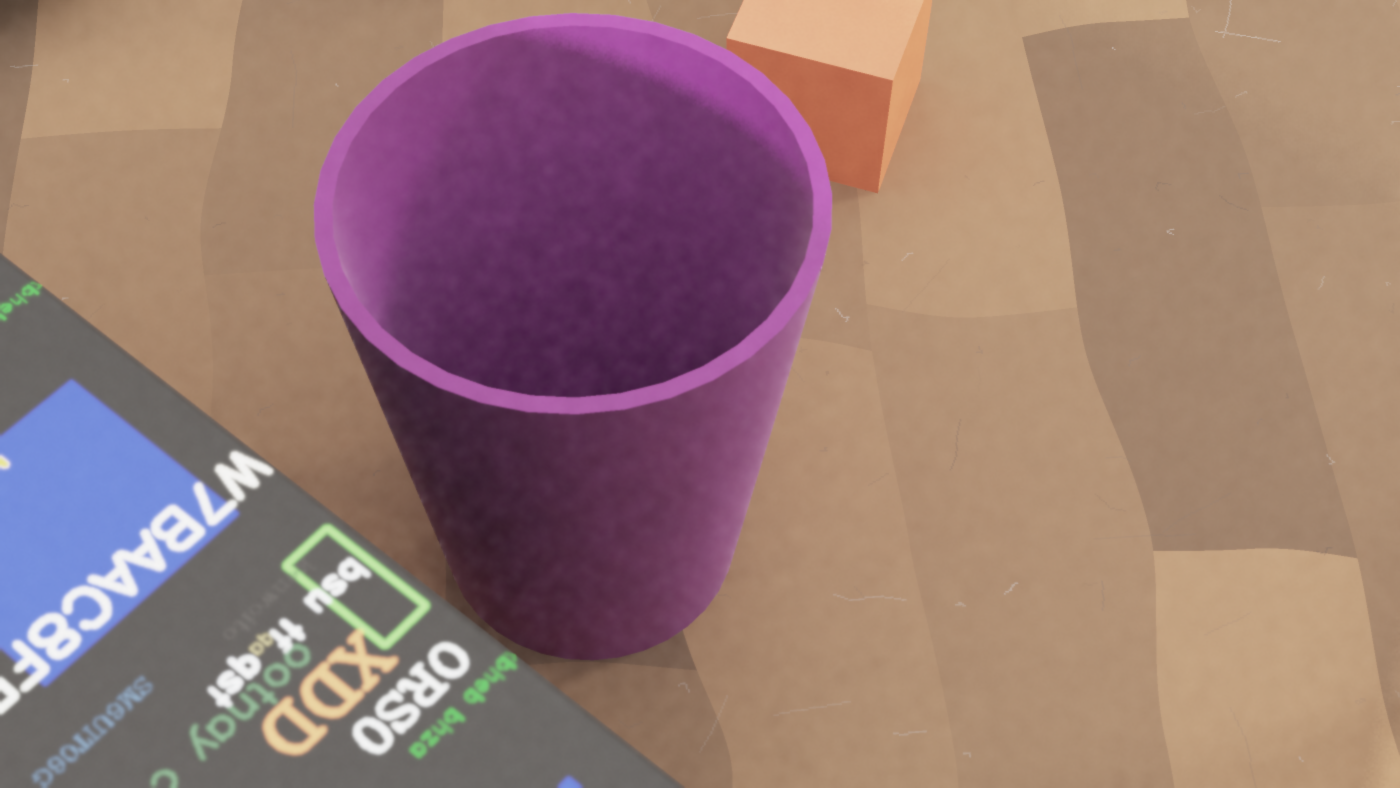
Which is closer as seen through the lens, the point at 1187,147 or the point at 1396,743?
the point at 1396,743

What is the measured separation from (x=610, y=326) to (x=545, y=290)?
0.017m

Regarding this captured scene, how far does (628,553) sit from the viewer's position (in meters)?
0.364

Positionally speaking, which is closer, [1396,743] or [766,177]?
[766,177]

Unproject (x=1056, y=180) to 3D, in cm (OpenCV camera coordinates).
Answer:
(8.3, -4.9, 48.0)

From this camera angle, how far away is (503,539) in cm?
36.2

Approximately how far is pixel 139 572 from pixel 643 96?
178mm

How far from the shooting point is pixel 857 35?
1.487 feet

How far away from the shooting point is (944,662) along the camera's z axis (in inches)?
16.10

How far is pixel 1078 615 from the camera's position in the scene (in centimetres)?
41.5

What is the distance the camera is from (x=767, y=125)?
0.354m

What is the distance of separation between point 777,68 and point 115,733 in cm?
28.2

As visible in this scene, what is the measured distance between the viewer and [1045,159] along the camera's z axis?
48.4 centimetres

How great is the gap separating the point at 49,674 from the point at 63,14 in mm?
333

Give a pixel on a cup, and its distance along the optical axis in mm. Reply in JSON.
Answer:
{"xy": [576, 281], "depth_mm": 406}

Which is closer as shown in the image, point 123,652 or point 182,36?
point 123,652

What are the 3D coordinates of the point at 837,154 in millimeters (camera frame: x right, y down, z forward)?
(31, -54, 471)

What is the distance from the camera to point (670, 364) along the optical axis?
0.418 m
